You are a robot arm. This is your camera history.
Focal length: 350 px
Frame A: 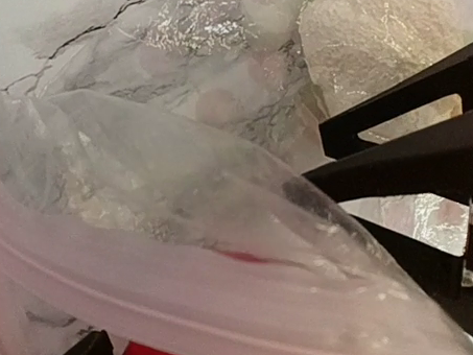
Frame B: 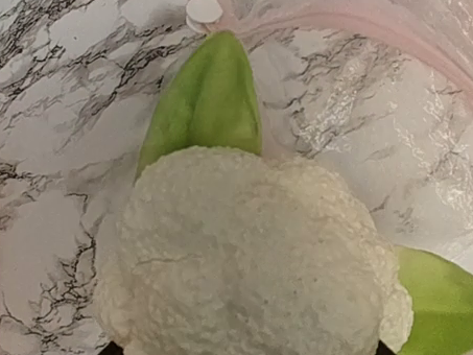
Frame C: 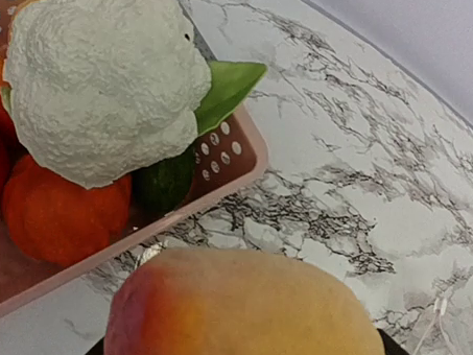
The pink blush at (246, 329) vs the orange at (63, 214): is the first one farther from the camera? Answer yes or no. no
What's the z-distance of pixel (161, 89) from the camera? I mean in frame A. 155mm
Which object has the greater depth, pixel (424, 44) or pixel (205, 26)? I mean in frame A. pixel (205, 26)
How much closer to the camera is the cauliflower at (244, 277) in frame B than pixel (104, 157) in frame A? 73mm
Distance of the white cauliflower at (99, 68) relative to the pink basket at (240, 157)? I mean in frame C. 109mm
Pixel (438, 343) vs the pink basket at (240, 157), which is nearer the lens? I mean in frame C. the pink basket at (240, 157)
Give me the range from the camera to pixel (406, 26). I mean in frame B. 195mm
